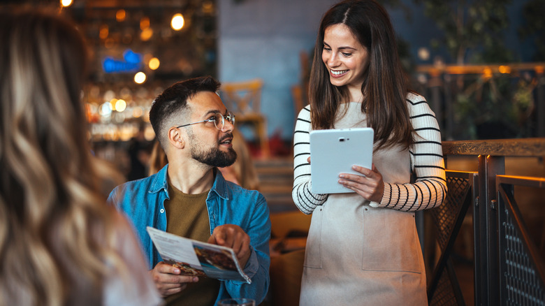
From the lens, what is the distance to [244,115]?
27.0ft

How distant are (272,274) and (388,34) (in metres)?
1.37

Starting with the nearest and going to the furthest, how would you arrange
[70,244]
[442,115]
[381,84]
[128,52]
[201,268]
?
[70,244] < [201,268] < [381,84] < [442,115] < [128,52]

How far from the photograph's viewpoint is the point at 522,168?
570 cm

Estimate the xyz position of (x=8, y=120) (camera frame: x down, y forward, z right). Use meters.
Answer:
(-0.06, 0.97, -0.53)

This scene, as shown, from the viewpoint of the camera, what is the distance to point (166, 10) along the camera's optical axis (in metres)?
12.8

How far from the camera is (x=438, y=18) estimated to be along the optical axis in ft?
25.9

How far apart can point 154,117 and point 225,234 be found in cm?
99

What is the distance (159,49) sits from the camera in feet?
42.8

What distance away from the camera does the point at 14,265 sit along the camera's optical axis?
966mm

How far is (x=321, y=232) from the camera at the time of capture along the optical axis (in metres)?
1.85

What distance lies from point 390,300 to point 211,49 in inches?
382

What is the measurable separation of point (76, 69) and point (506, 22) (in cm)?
825

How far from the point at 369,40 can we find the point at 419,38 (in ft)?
25.1

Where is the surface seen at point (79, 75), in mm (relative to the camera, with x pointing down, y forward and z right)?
(-167, 1047, -413)

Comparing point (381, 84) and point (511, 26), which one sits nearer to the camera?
point (381, 84)

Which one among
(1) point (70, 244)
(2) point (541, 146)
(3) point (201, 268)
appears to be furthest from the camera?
(3) point (201, 268)

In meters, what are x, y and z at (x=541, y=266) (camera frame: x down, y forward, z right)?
(0.32, 1.39, 0.76)

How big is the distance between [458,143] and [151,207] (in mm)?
1261

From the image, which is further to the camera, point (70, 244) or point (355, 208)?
point (355, 208)

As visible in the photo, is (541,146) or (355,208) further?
(355,208)

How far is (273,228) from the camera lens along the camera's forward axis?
376 cm

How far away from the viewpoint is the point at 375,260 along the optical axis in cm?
177
